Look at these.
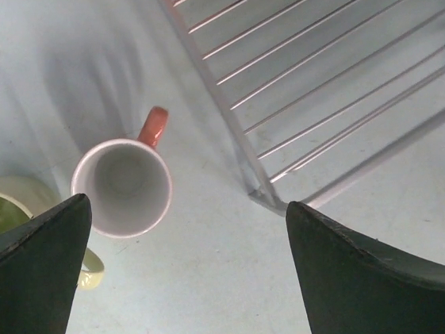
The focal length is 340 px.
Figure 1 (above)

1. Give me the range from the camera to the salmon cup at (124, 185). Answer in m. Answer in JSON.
{"answer_m": 0.312}
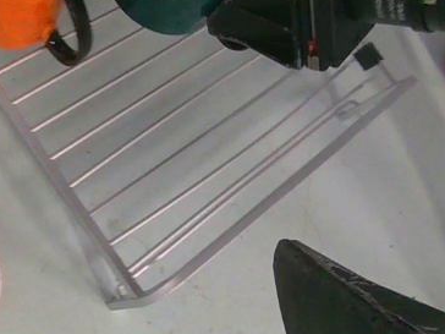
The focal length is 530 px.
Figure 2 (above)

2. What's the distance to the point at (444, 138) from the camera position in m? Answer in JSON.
{"answer_m": 0.606}
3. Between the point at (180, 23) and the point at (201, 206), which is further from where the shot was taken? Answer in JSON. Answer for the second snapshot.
{"answer": "point at (201, 206)"}
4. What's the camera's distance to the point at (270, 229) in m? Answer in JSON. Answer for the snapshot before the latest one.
{"answer_m": 0.354}
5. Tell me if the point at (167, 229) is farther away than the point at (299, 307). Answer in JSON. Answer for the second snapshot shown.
{"answer": true}
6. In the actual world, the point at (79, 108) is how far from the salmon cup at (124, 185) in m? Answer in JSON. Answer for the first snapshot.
{"answer_m": 0.081}
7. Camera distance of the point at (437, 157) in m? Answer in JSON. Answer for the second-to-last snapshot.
{"answer_m": 0.394}
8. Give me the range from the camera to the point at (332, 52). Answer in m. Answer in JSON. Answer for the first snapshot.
{"answer_m": 0.351}
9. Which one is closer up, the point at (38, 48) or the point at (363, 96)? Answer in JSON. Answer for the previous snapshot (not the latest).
{"answer": "point at (38, 48)"}
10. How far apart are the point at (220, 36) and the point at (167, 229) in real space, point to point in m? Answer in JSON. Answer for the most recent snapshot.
{"answer_m": 0.159}
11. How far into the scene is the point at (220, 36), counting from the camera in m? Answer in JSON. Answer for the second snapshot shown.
{"answer_m": 0.357}
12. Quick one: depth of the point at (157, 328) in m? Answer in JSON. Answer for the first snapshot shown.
{"answer_m": 0.335}
